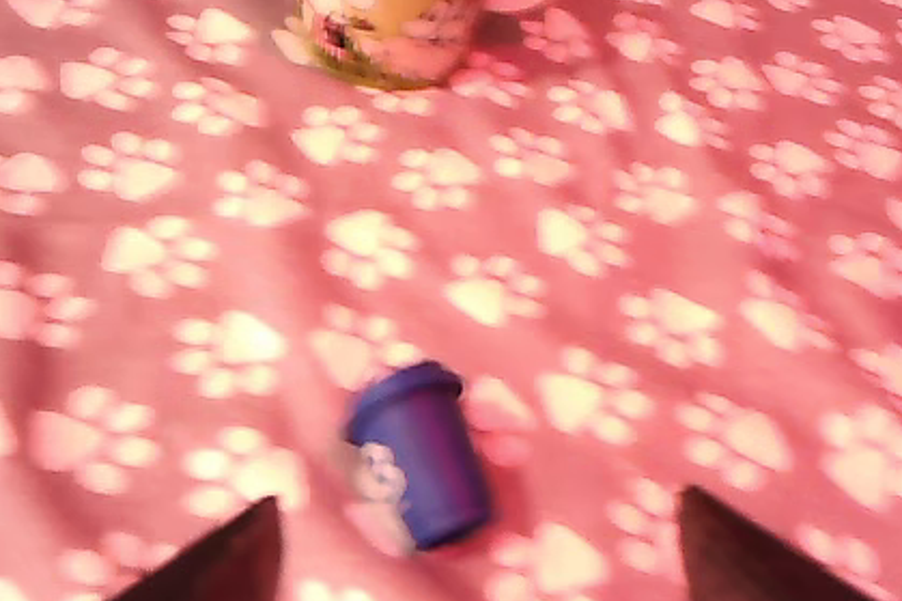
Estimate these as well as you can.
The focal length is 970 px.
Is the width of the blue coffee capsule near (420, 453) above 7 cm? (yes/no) No
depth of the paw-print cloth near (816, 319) I'd estimate 33.2 cm.
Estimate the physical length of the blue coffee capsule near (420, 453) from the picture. Best guess, 4.7 cm.
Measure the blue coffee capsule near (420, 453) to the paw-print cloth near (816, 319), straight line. That's roughly 16.0 cm.
